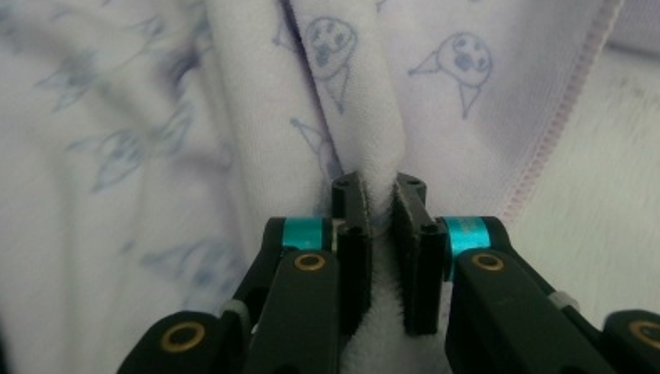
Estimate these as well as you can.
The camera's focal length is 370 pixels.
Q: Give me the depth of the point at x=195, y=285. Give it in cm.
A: about 10.7 centimetres
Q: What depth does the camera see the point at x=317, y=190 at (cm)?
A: about 11.3 centimetres
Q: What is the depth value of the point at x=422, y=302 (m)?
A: about 0.079 metres
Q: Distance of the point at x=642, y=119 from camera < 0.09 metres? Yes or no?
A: no
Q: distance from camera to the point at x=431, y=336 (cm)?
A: about 8.2 centimetres
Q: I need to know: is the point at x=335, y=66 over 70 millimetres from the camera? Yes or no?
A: yes
